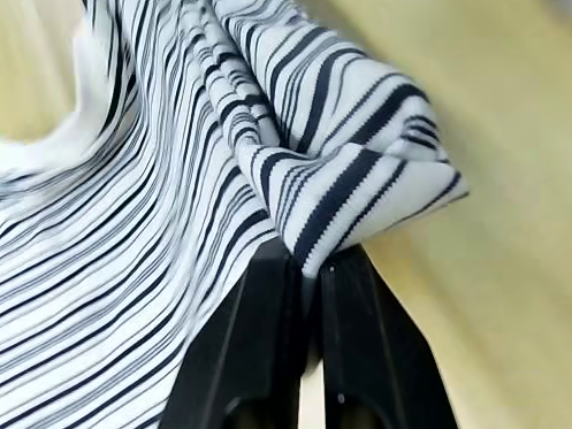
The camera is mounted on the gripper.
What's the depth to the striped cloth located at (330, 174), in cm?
Maybe 7.5 cm.
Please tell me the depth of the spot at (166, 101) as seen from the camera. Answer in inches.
I'd say 7.5 in.
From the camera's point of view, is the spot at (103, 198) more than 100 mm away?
Yes.
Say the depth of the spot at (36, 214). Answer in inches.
Depth: 9.0 in.
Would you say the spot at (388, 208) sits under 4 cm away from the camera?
No.
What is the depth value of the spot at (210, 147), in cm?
Depth: 15.5 cm.
